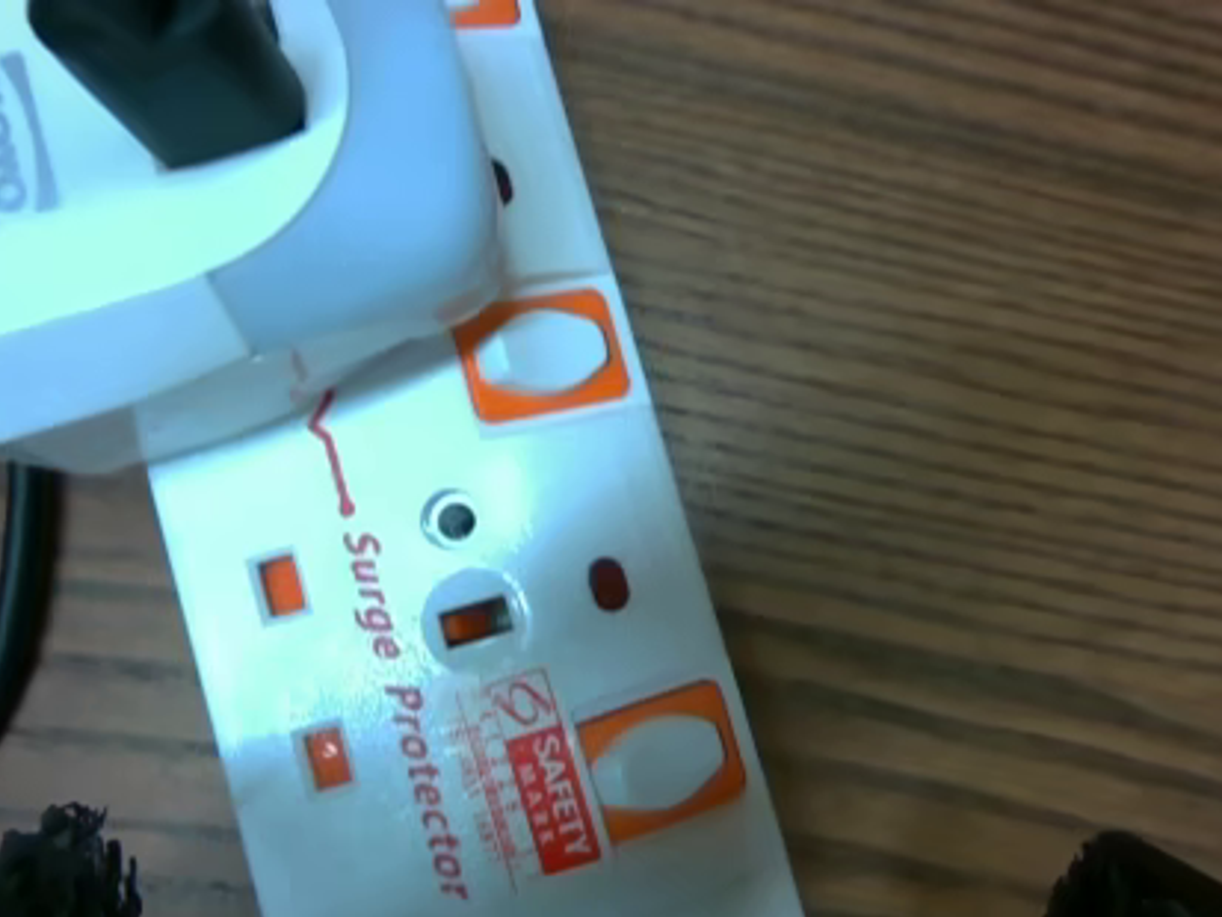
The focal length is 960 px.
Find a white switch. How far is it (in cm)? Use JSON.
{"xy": [664, 755], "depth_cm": 12.1}
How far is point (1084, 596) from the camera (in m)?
0.148
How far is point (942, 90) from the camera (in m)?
0.154
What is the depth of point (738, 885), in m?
0.120
